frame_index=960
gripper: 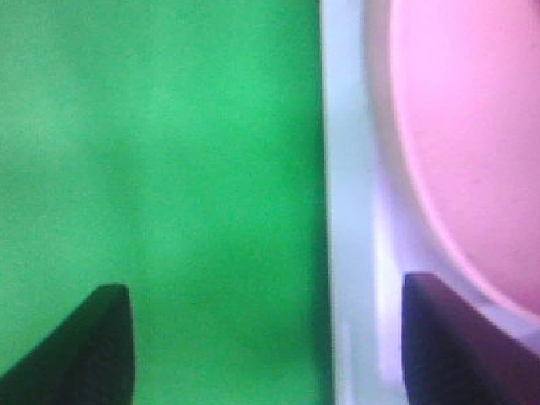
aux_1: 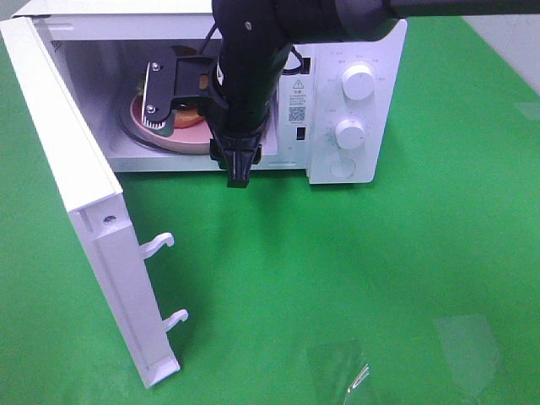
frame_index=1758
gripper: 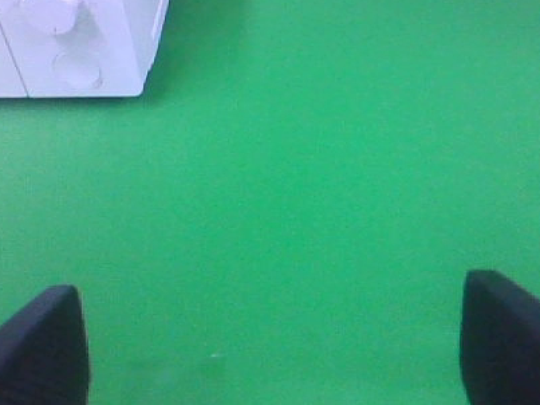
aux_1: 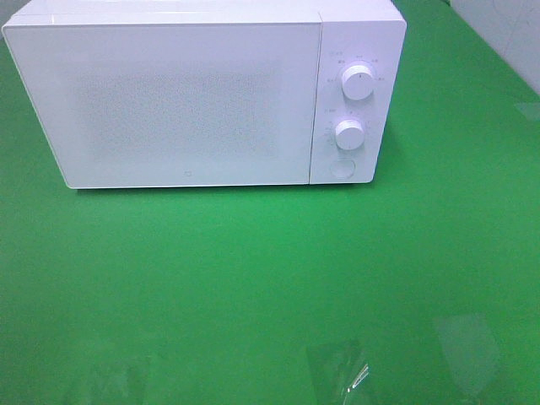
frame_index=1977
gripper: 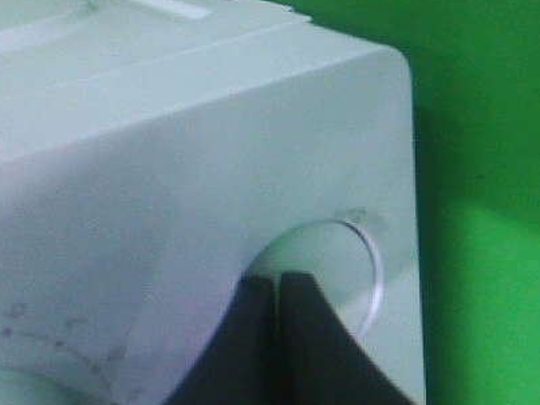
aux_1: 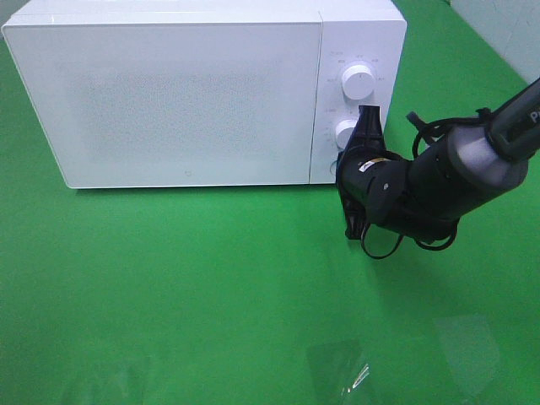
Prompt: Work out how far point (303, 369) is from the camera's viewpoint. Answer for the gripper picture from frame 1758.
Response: 0.386 meters.

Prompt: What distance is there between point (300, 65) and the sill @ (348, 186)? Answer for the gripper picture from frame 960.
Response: 0.053 meters.

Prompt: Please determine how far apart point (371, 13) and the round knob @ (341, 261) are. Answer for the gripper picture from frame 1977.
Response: 0.057 meters.

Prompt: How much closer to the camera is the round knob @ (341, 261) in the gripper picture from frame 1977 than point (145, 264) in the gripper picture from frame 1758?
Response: 0.301 meters.

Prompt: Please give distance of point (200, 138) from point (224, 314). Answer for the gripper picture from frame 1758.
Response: 0.150 meters.

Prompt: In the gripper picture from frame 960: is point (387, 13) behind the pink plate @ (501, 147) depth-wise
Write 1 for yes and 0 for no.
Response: 0

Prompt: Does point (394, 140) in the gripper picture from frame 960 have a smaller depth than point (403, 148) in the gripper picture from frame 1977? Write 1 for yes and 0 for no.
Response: 0

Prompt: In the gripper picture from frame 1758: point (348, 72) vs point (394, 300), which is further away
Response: Point (348, 72).

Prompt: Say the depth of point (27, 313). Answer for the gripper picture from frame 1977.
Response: 0.099 meters.

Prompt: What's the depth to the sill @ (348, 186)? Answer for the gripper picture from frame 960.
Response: 0.225 meters.

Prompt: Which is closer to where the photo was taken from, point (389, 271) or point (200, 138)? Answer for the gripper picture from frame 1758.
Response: Point (389, 271).

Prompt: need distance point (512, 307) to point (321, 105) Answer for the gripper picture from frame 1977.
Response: 0.063 meters.

